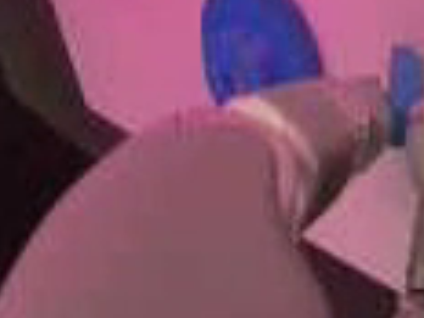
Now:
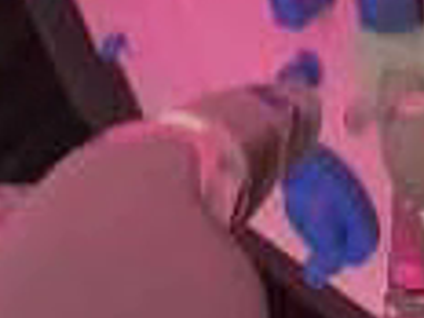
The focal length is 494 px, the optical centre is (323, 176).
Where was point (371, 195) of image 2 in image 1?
[315, 30]
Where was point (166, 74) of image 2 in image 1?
out of view
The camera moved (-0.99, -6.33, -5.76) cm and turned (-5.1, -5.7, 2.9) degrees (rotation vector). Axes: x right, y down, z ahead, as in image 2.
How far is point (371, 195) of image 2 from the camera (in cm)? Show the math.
Same point in image 1: (315, 30)
Lens distortion: too large to triangulate
Depth ≈ 22.4 cm
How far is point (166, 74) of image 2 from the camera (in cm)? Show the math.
Same point in image 1: out of view, so can't triangulate
Depth ≈ 29.7 cm
